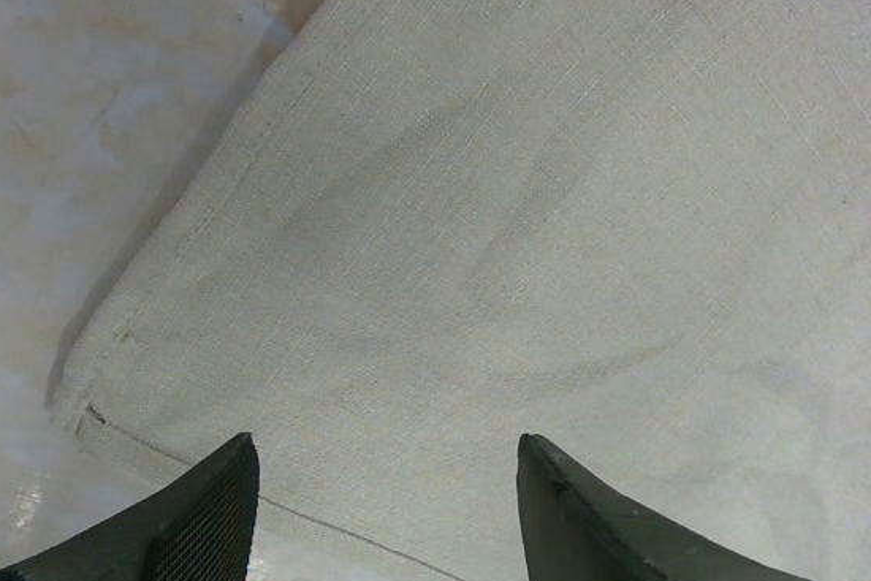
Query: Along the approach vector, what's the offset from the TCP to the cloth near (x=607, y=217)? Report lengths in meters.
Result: 0.091 meters
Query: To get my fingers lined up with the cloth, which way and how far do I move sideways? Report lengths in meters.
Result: Right: 0.068 meters
